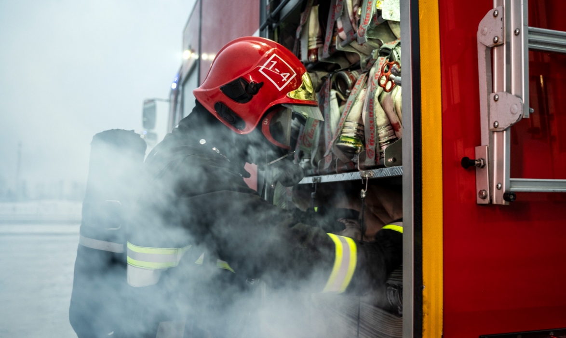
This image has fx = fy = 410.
[INFO] nearer to lens (the helmet visor located at <306, 111> / the spot at <425, 10>): spot at <425, 10>
[INFO] nearer to lens (the spot at <516, 1> / the red fire helmet located at <258, 88>): spot at <516, 1>
[INFO] nearer to lens (the spot at <162, 213> / the white square label on helmet located at <278, 71>): spot at <162, 213>
[INFO] estimated depth of the spot at <450, 173> (centimetres): 71.5
[INFO] real distance the red fire helmet located at <258, 88> to the spot at <425, 10> (centimetres): 47.6
